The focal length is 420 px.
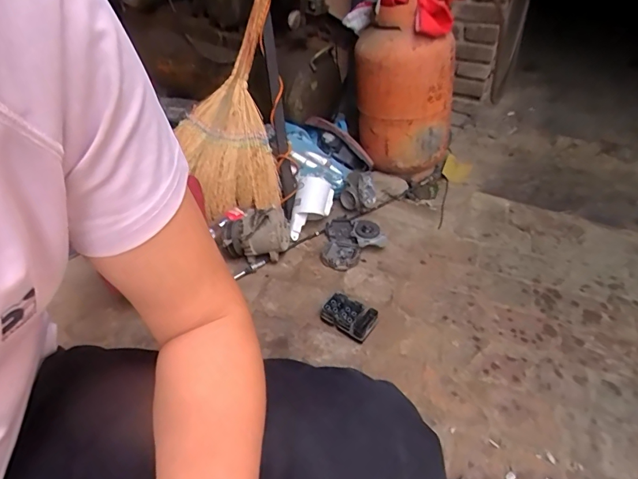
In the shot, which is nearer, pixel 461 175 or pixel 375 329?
pixel 375 329

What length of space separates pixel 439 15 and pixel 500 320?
877 millimetres

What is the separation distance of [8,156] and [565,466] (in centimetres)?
93.8

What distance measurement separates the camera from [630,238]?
117.5 centimetres

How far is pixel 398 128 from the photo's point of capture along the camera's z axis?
137.5 centimetres

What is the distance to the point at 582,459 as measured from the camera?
766 mm

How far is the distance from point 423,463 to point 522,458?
0.59m

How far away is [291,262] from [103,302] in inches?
19.23

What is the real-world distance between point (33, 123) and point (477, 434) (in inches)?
34.54

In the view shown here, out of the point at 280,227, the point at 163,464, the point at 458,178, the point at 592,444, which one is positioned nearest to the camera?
the point at 163,464

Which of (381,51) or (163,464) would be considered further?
(381,51)

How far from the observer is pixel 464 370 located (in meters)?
0.93

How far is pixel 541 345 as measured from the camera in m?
0.96

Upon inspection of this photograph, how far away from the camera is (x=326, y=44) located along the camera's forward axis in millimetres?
1465

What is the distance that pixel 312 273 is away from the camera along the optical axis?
1.15m

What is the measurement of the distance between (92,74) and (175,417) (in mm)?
213

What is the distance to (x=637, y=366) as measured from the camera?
90.8 cm

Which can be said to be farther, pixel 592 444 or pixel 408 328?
pixel 408 328

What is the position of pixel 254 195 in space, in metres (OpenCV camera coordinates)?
(-0.203, -0.138, 1.313)

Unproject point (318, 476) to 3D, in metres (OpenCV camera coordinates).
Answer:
(0.000, 0.163, 0.289)

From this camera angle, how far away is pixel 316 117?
151.4 centimetres

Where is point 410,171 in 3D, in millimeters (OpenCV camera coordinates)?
(318, -238, 1464)

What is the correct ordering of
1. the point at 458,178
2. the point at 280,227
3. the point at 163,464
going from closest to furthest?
the point at 163,464
the point at 280,227
the point at 458,178
